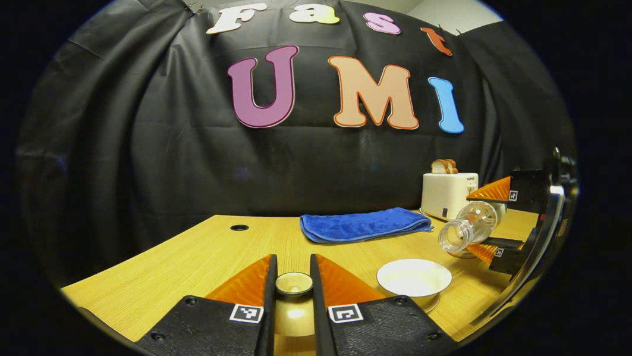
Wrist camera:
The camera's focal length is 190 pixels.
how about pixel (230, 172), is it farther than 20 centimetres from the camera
Yes
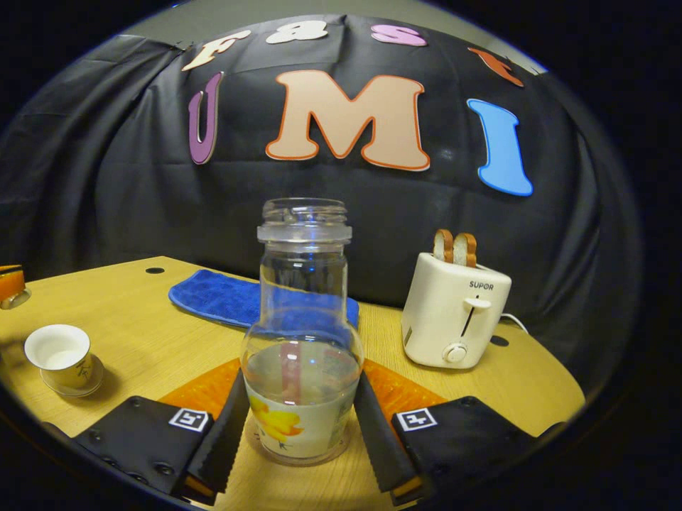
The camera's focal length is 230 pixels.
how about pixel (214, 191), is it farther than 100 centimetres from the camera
No
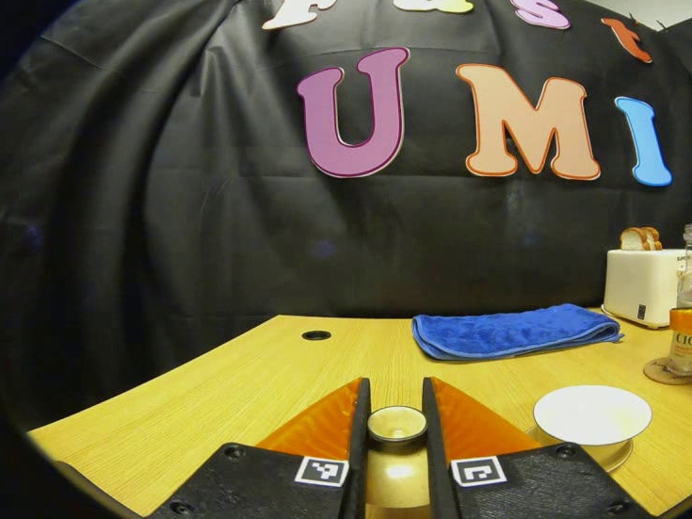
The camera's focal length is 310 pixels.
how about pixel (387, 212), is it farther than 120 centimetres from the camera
No
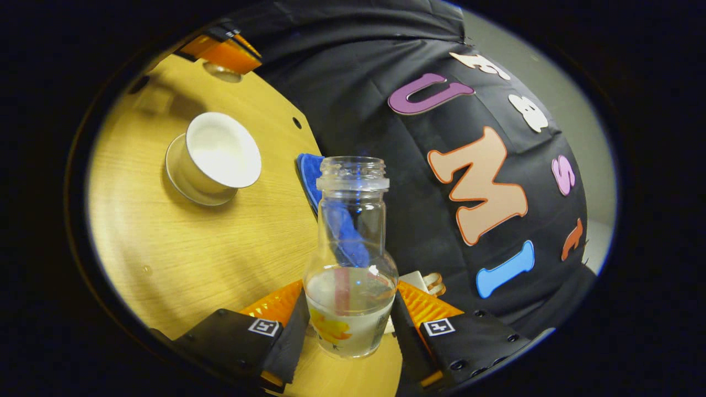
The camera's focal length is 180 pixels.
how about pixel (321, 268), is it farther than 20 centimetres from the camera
No
